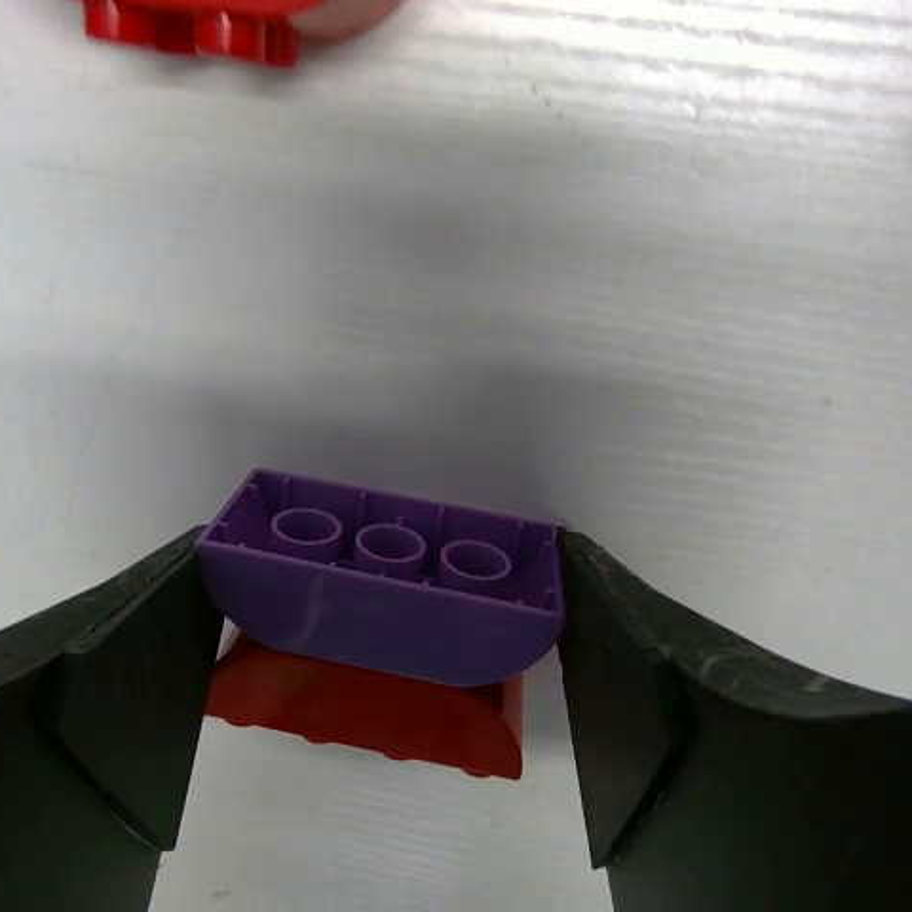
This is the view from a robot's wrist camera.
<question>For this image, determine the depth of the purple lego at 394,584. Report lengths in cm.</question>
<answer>about 12 centimetres</answer>
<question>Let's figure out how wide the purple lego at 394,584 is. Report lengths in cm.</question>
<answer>about 3 centimetres</answer>
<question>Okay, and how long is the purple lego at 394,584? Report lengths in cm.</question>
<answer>about 6 centimetres</answer>
